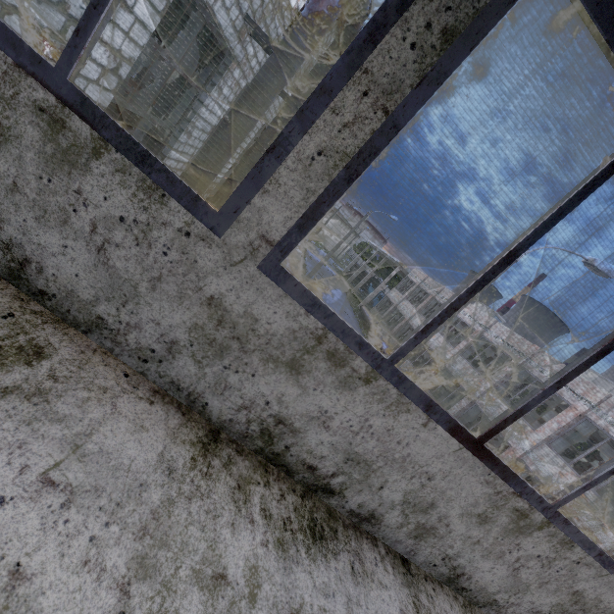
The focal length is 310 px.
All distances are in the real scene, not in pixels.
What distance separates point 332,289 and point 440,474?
123 feet

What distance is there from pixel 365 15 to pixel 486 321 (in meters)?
21.1

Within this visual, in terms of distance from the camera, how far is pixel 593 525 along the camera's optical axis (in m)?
12.0

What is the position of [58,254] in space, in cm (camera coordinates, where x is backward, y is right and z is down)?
(-135, -108, -23)

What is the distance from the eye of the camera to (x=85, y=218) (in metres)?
1.30

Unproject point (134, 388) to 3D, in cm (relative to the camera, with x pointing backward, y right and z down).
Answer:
(-146, -80, 38)

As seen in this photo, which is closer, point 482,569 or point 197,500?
point 197,500

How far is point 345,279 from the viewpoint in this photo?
2253 inches

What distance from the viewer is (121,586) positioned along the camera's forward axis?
92 cm

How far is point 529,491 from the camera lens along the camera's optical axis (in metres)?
1.82

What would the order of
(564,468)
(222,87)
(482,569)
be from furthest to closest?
(564,468) > (222,87) > (482,569)

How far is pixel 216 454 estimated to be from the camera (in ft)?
4.99

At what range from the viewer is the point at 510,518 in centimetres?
188

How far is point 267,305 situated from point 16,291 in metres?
1.11

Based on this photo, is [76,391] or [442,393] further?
[442,393]

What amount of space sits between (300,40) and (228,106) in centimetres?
304

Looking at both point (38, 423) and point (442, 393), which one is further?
point (442, 393)

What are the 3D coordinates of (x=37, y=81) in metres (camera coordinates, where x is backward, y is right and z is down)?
(-1.14, -0.99, -0.82)

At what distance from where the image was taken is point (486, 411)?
18.7 m

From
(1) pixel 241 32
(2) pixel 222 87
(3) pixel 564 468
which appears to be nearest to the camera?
(1) pixel 241 32

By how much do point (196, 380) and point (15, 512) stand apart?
0.77 m

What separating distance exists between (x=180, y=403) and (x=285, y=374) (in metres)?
0.56

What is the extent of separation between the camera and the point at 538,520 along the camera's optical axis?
1890 millimetres
